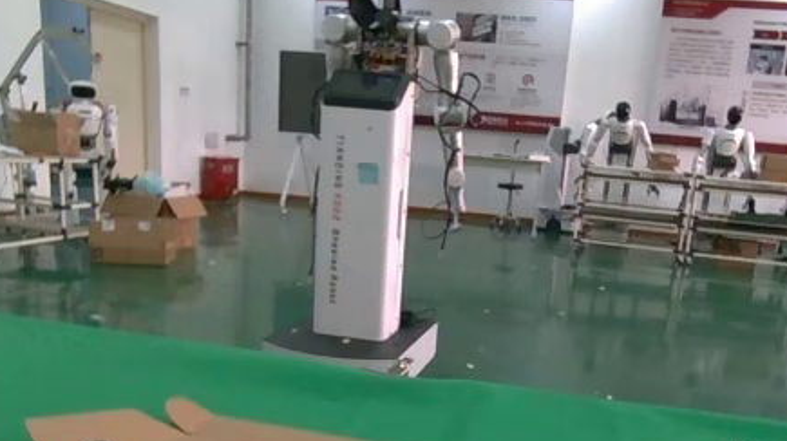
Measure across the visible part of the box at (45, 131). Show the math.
Physical size ≈ 28.4 cm
Opposite edges: (44, 155), (46, 112)
Size in pixels = sqrt((46 - 44)^2 + (155 - 112)^2) = 43 px
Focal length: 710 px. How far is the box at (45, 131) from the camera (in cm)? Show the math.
Depth = focal length * physical size / size in pixels = 710 * 28.4 / 43 = 468.9 cm
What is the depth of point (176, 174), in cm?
663.7
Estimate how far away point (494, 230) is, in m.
6.648
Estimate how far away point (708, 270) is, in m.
5.678
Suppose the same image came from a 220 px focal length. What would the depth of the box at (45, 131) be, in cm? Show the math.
Depth = focal length * physical size / size in pixels = 220 * 28.4 / 43 = 145.3 cm
